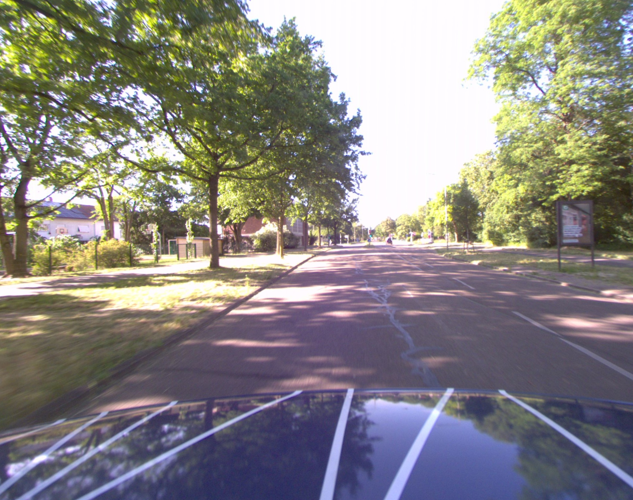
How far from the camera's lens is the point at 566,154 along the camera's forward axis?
16.6 meters

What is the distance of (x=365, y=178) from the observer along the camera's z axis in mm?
28429

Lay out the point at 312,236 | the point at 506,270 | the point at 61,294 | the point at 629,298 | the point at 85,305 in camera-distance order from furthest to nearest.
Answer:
1. the point at 312,236
2. the point at 506,270
3. the point at 61,294
4. the point at 85,305
5. the point at 629,298

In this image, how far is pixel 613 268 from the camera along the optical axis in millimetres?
11601

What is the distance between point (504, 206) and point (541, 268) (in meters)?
19.0

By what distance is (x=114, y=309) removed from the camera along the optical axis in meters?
8.19

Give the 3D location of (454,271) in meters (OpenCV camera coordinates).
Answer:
(6.84, 1.06, 13.73)

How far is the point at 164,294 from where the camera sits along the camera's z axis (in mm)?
9925

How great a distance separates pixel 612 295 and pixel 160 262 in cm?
2656

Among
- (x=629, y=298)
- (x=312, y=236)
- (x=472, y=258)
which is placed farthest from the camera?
(x=312, y=236)

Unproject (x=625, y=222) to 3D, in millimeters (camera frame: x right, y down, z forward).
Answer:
(21882, -1955, 18260)

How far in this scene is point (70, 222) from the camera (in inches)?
2225

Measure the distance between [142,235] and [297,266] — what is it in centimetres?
3732

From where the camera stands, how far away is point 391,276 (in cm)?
1224

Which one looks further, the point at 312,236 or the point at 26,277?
the point at 312,236

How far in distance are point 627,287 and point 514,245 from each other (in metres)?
26.7

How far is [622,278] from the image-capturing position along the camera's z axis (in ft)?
30.1

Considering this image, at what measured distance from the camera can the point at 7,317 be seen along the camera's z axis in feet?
26.3

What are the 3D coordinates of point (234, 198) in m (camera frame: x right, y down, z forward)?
(-6.21, -4.13, 24.06)

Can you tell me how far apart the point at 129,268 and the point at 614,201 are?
34628 millimetres

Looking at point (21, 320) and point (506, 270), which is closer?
point (21, 320)

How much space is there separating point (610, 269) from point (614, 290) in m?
4.94

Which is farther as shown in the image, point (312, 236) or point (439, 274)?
point (312, 236)
